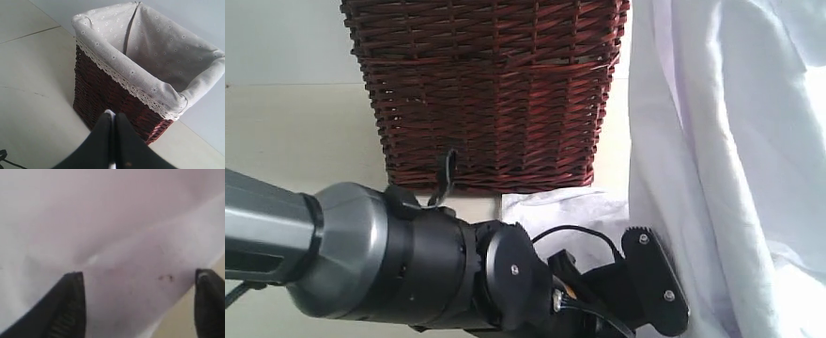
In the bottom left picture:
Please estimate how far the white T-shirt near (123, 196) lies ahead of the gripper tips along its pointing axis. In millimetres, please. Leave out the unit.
46
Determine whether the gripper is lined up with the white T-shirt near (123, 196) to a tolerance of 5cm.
Yes.
